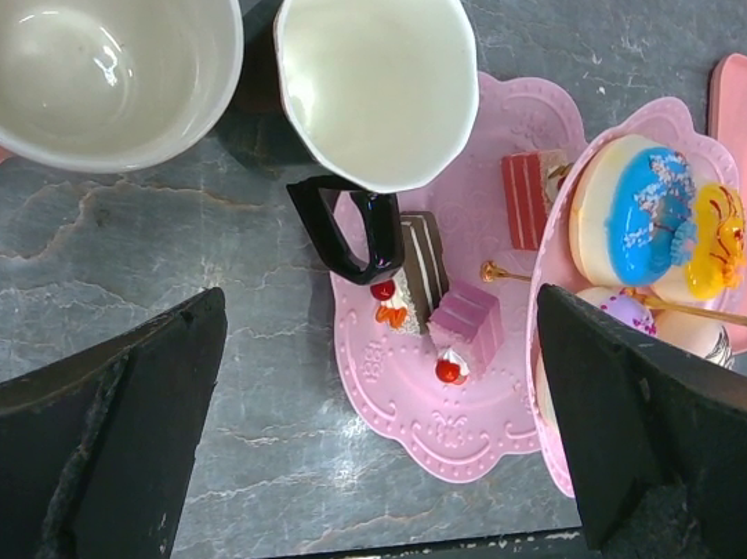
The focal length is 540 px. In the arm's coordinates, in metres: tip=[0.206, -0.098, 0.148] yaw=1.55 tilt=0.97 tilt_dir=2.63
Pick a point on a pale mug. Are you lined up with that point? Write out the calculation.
Pale mug: at (91, 21)
Spot straight below the gripper: (218, 261)
Offset right in the image ≈ -0.054 m
Offset up in the image ≈ 0.104 m
Image right, in the arm's axes = (cos(yaw), sin(yaw)) = (cos(1.55), sin(1.55)) = (0.021, 1.000)
Image up, in the arm's axes = (-sin(yaw), cos(yaw)) = (-1.000, 0.021)
Move = offset right · image right + offset up · image up = -0.054 · (0.021, 1.000) + 0.104 · (-1.000, 0.021) = (-0.105, -0.052) m
Goal = tip + move = (0.206, -0.098) + (-0.105, -0.052) = (0.101, -0.150) m
Length of the move = √((-0.105)² + (-0.052)²) = 0.117 m
Lined up (within 0.02 m)? 0.117 ≥ 0.02, so no
